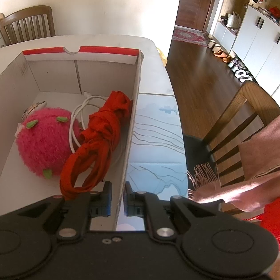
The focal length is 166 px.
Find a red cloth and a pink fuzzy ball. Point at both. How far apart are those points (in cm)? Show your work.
Red cloth: pixel (98, 139), depth ≈ 18.7 cm
Pink fuzzy ball: pixel (45, 141), depth ≈ 17.8 cm
Offset in the image plane ≈ 6.1 cm
Depth offset = 18.7 − 17.8 = 0.9 cm
Straight-line distance = √(offset in the image plane² + depth offset²) = √(6.1² + 0.9²) = 6.2 cm
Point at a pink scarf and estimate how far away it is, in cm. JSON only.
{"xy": [254, 163], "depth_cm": 35.4}
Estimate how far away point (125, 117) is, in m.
0.221
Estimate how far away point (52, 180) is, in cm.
22.4
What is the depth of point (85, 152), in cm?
16.7
